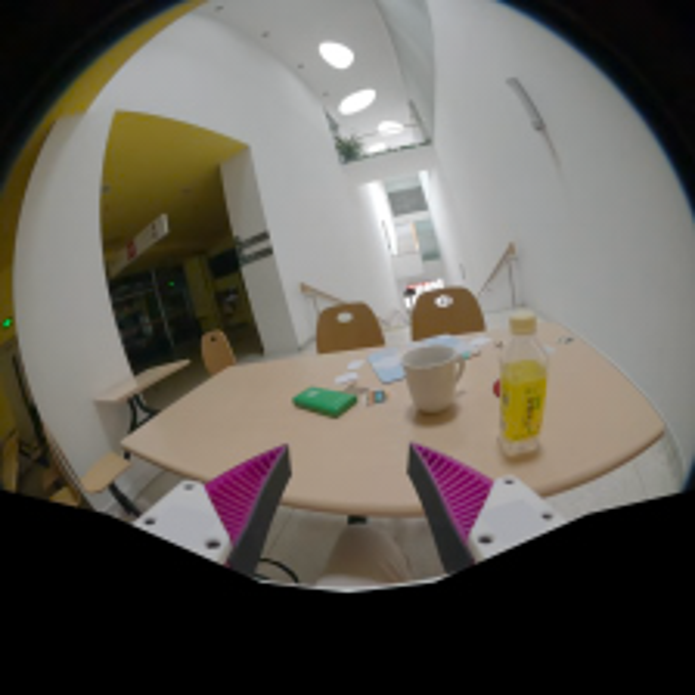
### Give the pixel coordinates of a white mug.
(432, 376)

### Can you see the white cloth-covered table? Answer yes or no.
no

